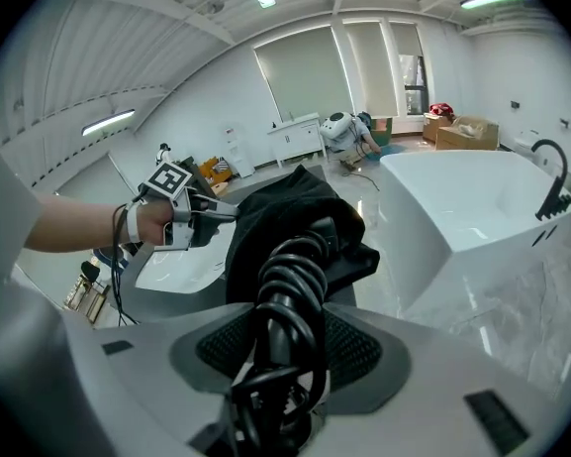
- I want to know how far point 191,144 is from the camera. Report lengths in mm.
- About 3119 millimetres.
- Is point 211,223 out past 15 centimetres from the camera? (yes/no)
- Yes.
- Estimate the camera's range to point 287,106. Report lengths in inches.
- About 102.7 inches.
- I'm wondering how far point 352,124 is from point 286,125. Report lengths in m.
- About 1.342 metres.
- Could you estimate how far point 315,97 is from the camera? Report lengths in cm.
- About 243.9 centimetres.
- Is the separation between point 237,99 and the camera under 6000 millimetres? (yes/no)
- Yes.
